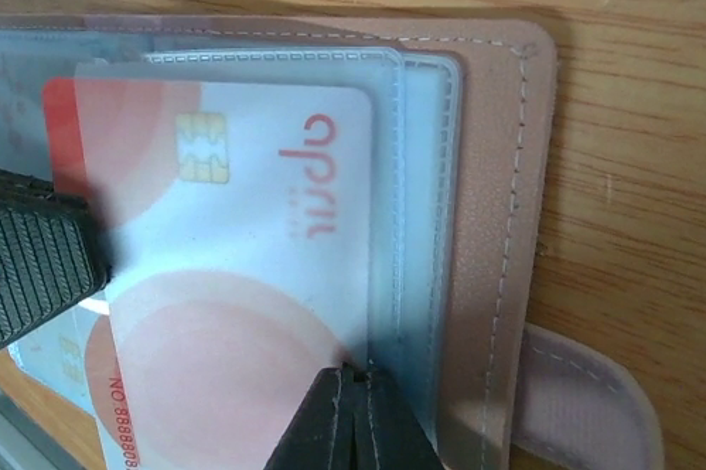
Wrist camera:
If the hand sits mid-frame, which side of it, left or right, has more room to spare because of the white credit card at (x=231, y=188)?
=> Right.
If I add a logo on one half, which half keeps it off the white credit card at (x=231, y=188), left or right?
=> Right.
